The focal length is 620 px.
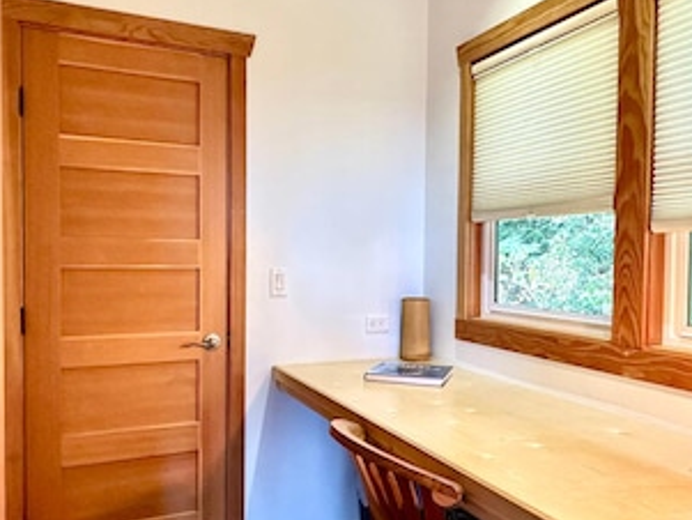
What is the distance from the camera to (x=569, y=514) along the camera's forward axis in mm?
1113

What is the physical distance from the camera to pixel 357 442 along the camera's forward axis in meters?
1.44

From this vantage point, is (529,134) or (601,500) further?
(529,134)

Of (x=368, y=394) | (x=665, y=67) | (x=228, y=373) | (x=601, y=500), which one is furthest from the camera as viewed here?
(x=228, y=373)

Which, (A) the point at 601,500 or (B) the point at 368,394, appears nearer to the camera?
(A) the point at 601,500

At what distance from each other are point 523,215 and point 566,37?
0.60m

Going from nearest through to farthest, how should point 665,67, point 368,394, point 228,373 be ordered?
point 665,67 → point 368,394 → point 228,373

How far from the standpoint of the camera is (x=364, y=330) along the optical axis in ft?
8.90

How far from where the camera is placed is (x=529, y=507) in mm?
1158

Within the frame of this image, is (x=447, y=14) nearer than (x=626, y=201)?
No

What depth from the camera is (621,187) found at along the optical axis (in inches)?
71.3

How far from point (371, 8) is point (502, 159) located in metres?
0.93

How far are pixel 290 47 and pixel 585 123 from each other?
1.22 m

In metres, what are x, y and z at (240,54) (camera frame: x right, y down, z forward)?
(-0.41, -0.79, 2.44)

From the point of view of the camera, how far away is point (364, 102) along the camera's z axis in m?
2.69

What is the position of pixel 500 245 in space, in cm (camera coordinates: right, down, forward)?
(64, -6, 254)

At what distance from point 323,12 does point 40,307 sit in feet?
5.25

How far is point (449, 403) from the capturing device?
196cm

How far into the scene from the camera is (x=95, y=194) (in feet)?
7.44

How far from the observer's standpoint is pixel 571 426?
168cm

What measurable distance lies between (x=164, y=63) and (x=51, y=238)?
0.76m

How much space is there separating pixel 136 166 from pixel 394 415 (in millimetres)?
1307

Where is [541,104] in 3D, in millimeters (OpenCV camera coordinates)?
(684, -538, 2160)
